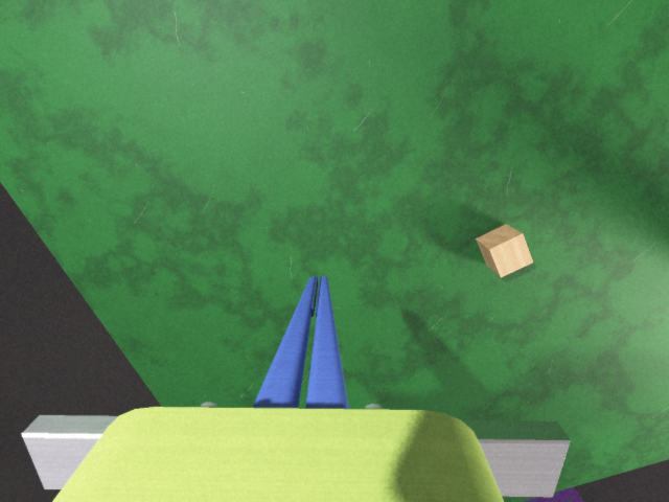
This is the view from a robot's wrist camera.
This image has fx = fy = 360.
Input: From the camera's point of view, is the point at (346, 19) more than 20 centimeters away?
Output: yes
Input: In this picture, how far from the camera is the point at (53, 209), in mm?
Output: 293 millimeters
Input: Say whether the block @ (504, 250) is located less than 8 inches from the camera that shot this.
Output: no
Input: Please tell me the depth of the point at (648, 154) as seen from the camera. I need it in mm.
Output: 290 millimeters
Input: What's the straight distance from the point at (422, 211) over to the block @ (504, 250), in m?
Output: 0.071 meters
